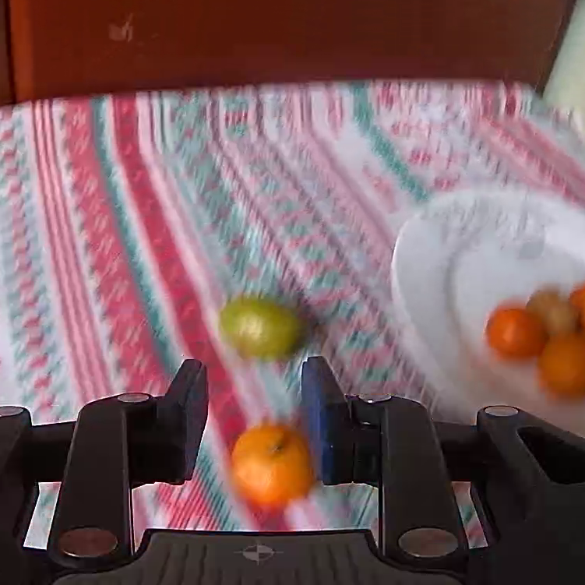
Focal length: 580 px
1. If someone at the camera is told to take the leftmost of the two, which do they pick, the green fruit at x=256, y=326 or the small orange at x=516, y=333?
the green fruit
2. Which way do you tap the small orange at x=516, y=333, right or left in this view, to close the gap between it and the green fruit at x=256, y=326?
left
